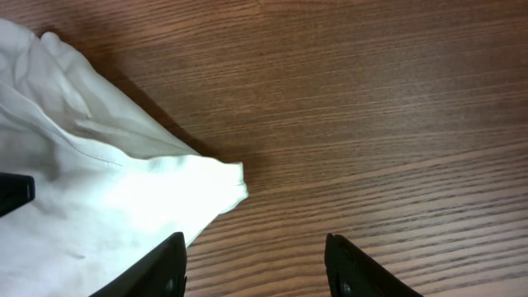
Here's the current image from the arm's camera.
sideways offset the white cloth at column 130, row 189 vs gripper
Give it in inches.
=> 3.5 in to the left.
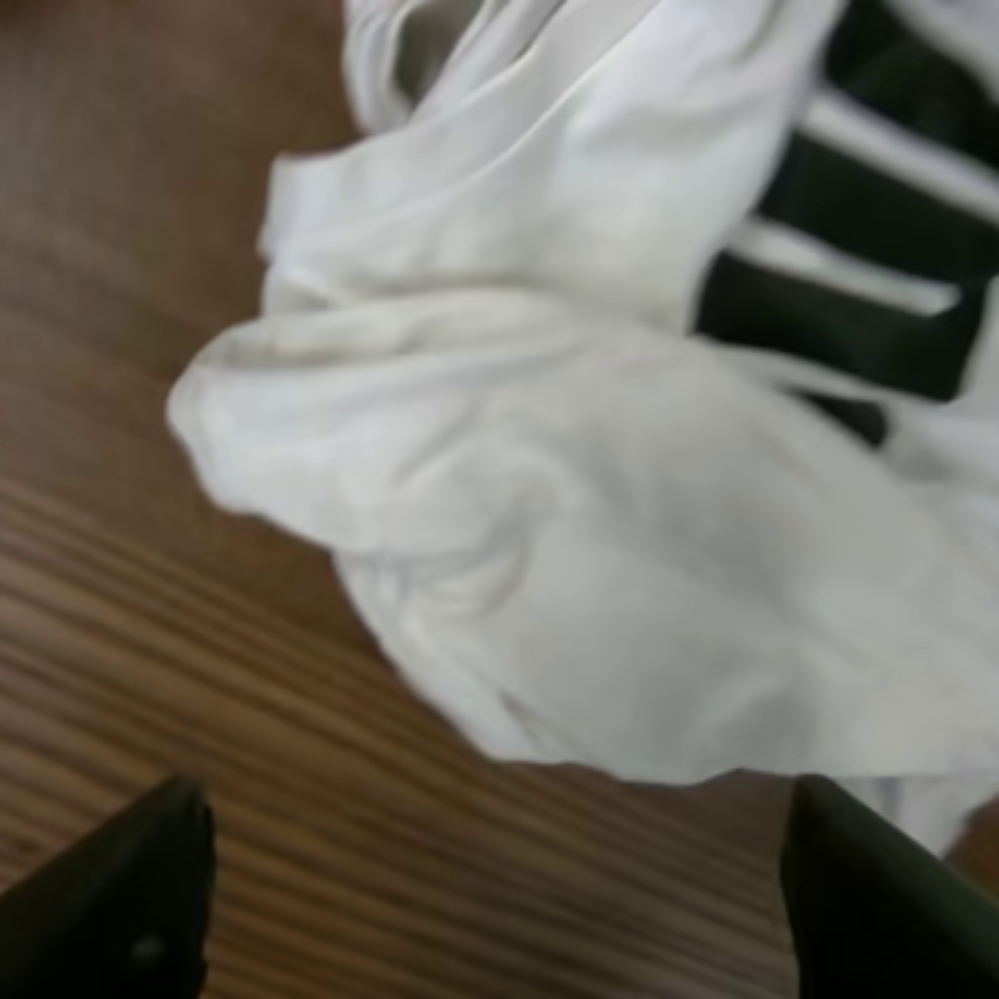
sideways offset the white fabric at column 686, row 595 vs gripper
Give it in inches.
=> 1.8 in to the right.
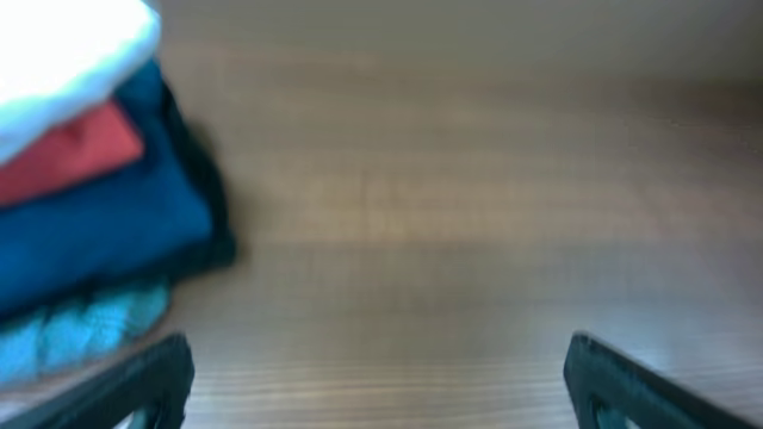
sideways offset the cloth at column 88, row 147 vs gripper
Give it in inches.
=> 7.1 in to the left.
